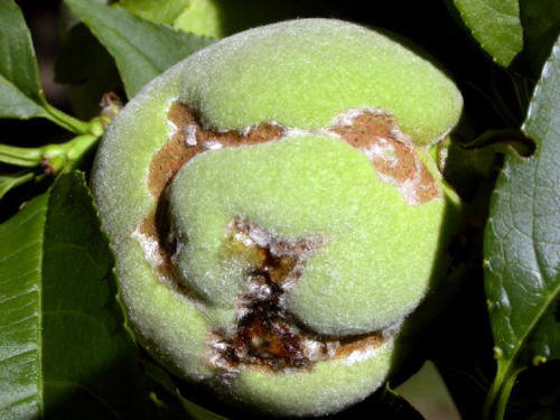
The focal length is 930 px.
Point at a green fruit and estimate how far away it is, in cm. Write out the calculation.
Position in the image: (280, 211)
Opposite edges: (226, 399), (337, 22)
Size in pixels = sqrt((337 - 226)**2 + (399 - 22)**2) = 393 px
Physical size ~ 4.4 cm
Depth = focal length * physical size / size in pixels = 930 * 4.4 / 393 = 10.4 cm
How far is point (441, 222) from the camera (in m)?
0.102
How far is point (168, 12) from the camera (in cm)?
14.5
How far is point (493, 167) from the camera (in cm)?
10.9
